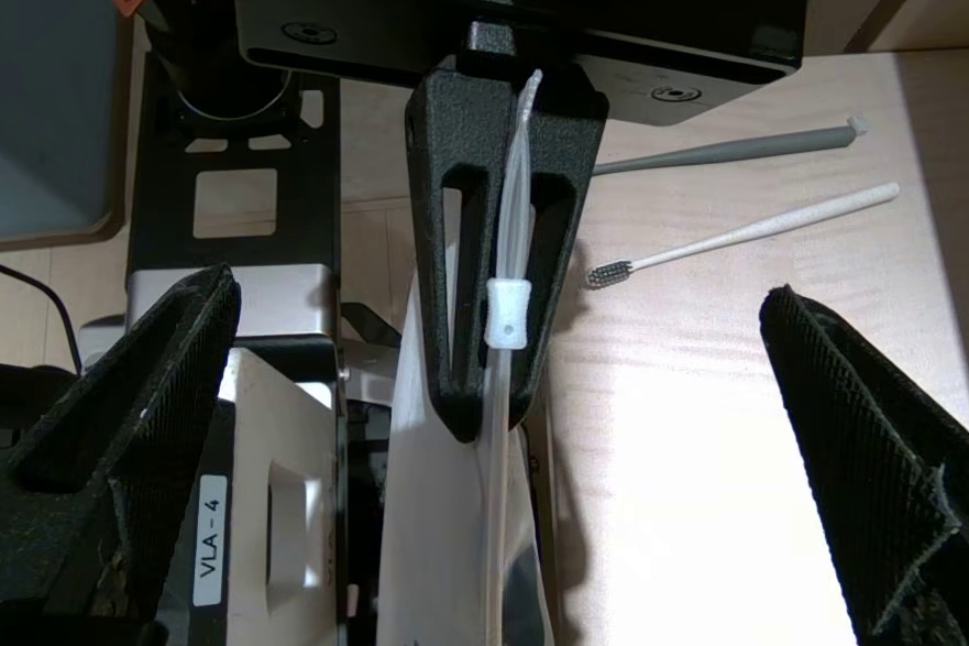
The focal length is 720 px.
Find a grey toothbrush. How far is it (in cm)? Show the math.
Location: (858, 200)
Edge pixels: (587, 281), (899, 187)
Span in pixels = sqrt((899 - 587)^2 + (281 - 187)^2) = 326 px
Real span: about 18.6 cm
Depth = focal length * real span / span in pixels = 720 * 18.6 / 326 = 41.1 cm
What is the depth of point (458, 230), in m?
0.149
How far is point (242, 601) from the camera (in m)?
0.253
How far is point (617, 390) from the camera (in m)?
0.385
